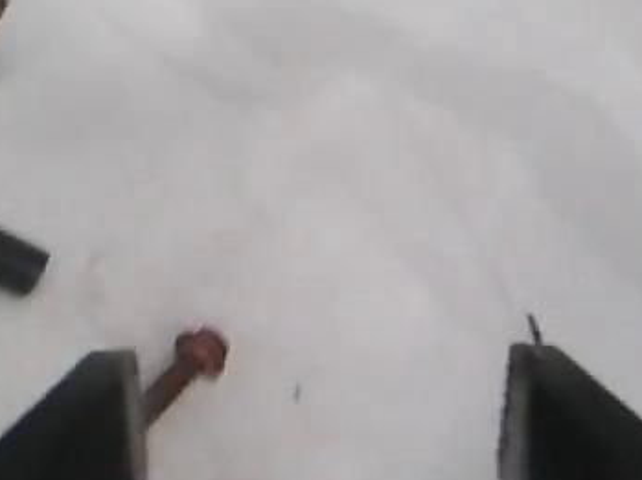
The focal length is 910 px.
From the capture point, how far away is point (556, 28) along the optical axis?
644mm

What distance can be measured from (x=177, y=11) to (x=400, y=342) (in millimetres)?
185

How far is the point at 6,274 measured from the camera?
11.43 inches

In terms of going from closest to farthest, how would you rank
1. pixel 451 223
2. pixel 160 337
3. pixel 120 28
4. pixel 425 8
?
pixel 160 337
pixel 120 28
pixel 451 223
pixel 425 8

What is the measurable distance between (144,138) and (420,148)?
0.591 ft

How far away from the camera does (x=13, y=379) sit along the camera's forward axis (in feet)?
0.936

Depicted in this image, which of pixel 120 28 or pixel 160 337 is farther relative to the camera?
pixel 120 28

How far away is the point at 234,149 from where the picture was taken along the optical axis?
1.312 feet

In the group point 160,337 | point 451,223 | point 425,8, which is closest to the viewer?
point 160,337

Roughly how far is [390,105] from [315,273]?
0.142 metres

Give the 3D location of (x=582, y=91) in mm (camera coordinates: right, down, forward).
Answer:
(191, -109, 660)

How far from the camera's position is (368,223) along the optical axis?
43.6cm

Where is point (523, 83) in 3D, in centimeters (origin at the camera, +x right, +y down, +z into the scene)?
(13.9, -10.7, 61.8)

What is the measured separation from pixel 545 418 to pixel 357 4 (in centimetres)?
45.8

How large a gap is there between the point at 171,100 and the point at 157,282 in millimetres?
92

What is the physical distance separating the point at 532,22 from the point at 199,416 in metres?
0.436

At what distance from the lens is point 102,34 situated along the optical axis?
1.256 ft

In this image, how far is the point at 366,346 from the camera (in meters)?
0.394

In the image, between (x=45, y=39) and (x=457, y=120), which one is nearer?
(x=45, y=39)

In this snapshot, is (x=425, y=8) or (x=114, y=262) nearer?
(x=114, y=262)

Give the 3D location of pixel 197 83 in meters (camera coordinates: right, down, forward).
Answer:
(-0.056, -0.071, 0.405)

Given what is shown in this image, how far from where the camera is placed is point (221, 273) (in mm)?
361

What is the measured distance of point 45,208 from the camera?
322mm
